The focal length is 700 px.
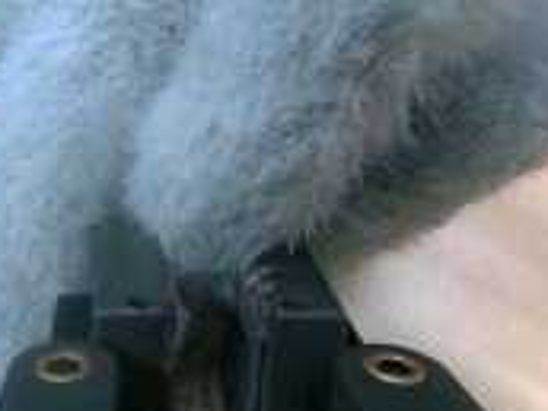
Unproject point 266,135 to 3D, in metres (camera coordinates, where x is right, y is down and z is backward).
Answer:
(-0.001, -0.008, -0.083)

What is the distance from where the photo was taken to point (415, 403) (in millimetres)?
67

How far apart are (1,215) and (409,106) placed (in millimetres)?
57

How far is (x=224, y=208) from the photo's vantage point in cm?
8.7

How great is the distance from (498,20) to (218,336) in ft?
0.17

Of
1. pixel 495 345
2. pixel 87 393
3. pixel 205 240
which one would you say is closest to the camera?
pixel 87 393

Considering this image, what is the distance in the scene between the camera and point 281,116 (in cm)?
8.2

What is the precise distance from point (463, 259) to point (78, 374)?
0.361ft

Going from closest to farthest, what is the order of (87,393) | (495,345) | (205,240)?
1. (87,393)
2. (205,240)
3. (495,345)

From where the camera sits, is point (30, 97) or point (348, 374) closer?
point (348, 374)

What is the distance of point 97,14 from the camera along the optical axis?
93mm

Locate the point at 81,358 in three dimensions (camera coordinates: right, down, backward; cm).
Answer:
(-2.0, 1.6, -6.8)

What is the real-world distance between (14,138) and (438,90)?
57 millimetres

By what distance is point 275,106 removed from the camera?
81 mm

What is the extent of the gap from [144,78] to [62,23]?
0.01 metres

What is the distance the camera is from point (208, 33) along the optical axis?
88mm

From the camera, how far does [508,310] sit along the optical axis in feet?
0.50

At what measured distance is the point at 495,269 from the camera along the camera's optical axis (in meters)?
0.16

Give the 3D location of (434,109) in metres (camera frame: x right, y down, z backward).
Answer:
(0.018, -0.011, -0.089)

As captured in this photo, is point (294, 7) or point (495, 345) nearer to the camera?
point (294, 7)

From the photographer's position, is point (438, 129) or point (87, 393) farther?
point (438, 129)

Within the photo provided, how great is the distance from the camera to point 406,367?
7.4 centimetres
